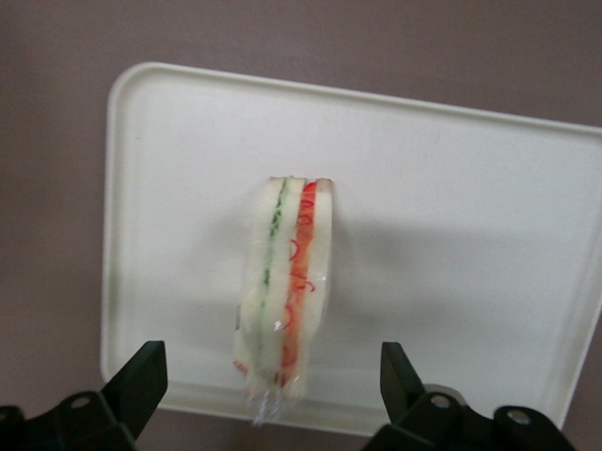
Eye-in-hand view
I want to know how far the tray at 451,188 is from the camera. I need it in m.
Looks like 0.271 meters.
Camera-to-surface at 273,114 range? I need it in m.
Around 0.263 meters.
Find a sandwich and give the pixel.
282,292
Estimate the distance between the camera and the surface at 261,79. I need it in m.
Depth: 0.255 meters.
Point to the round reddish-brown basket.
I can't find the round reddish-brown basket in this picture.
